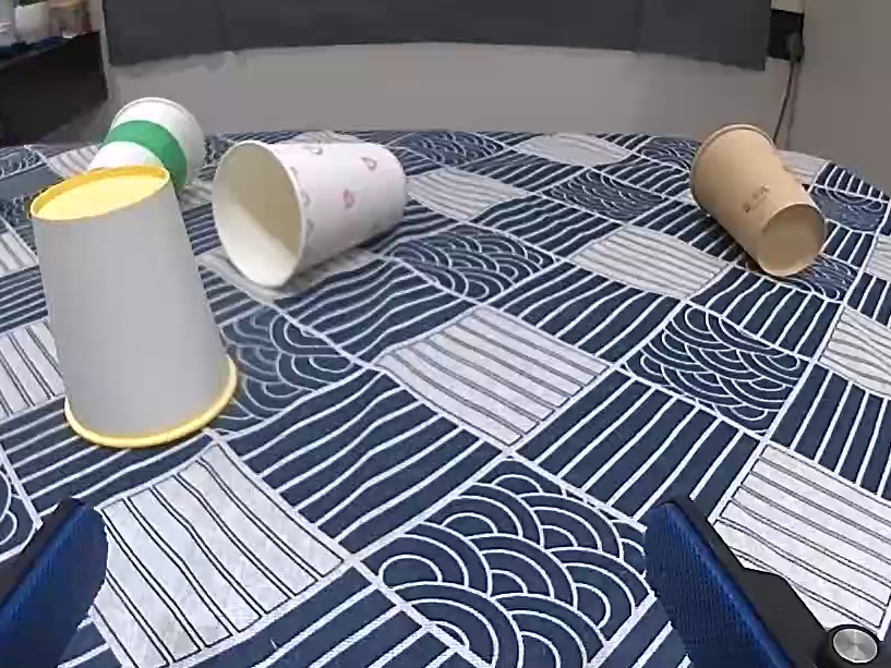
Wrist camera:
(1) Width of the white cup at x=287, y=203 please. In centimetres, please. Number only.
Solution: 6.3
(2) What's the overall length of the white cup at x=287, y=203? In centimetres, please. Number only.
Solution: 10.6
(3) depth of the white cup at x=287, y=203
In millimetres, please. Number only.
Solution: 332
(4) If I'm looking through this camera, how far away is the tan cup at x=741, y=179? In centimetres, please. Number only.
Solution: 35.1
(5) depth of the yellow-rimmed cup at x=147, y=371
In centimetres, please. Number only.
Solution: 23.5
